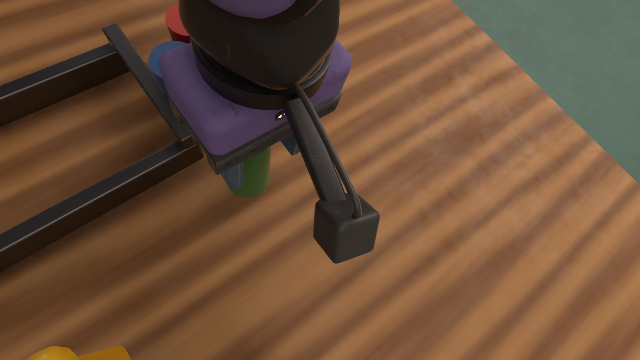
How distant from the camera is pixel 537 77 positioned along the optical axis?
161.4 centimetres

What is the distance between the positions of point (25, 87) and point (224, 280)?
30.2 cm

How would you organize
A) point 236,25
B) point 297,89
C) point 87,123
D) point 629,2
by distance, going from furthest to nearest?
point 629,2 > point 87,123 > point 297,89 > point 236,25

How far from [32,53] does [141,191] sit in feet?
0.791

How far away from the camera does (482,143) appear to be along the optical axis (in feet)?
1.568

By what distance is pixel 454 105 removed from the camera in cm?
49.4

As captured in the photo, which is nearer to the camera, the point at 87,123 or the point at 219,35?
the point at 219,35

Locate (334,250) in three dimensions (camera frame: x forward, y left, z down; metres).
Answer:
(0.147, -0.006, 0.032)

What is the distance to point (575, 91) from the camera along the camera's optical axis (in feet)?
5.322

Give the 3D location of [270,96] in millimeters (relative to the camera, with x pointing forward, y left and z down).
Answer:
(151, 23, -38)

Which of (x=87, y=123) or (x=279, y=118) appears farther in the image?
(x=87, y=123)

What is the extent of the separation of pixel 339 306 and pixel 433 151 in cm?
24.5

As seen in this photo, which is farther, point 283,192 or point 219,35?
point 283,192

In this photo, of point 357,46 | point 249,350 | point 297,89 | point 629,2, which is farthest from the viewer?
point 629,2

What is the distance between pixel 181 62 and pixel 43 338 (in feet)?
1.068

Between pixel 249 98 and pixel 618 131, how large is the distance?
6.720 feet

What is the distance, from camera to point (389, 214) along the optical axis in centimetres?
41.6

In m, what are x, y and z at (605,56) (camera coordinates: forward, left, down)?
(1.750, -1.521, -0.658)

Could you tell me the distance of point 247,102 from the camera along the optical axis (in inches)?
6.13

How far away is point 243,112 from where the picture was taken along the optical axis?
0.160 metres

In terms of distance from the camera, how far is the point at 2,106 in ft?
1.171

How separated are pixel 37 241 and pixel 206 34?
32.1cm

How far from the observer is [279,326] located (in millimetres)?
351
